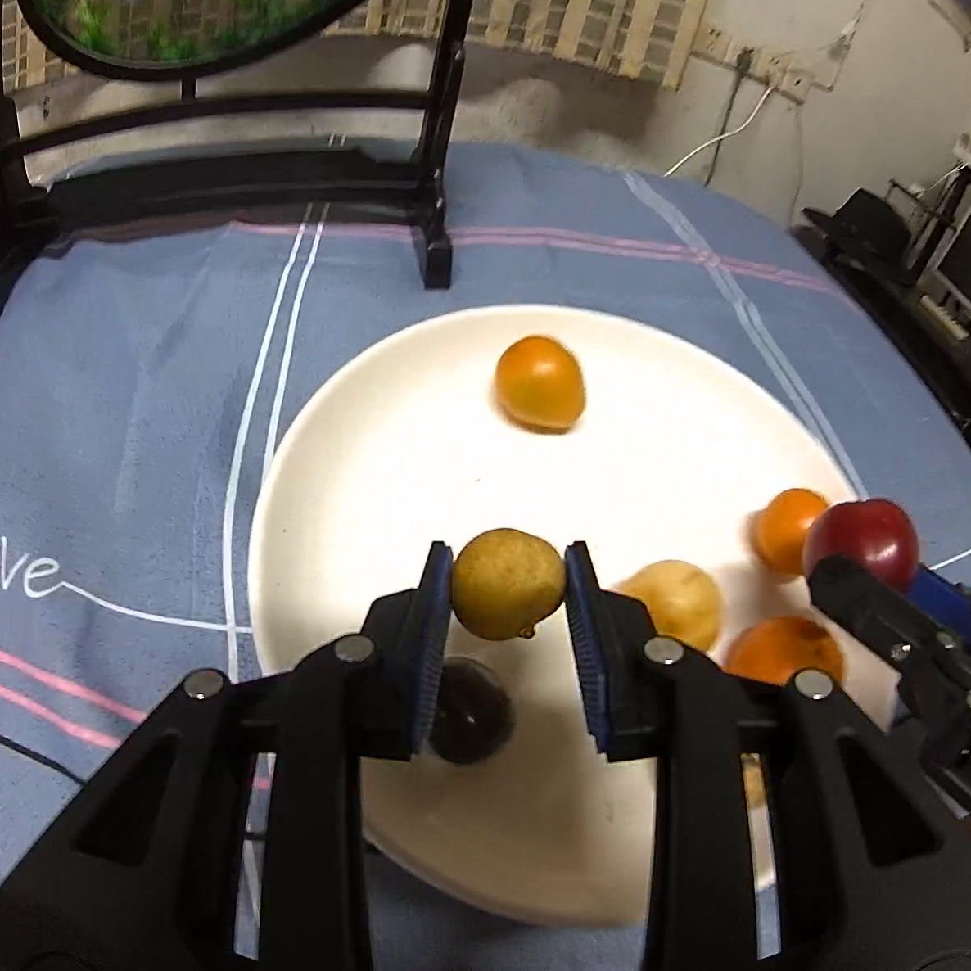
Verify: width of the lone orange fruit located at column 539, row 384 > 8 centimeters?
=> no
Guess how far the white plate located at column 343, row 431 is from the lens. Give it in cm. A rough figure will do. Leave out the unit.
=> 18
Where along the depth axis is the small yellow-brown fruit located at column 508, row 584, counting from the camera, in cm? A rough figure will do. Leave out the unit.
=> 11
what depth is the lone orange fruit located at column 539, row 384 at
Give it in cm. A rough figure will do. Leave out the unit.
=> 21
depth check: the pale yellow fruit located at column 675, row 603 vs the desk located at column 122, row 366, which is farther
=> desk
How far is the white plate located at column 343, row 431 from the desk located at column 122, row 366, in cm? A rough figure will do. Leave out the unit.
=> 14
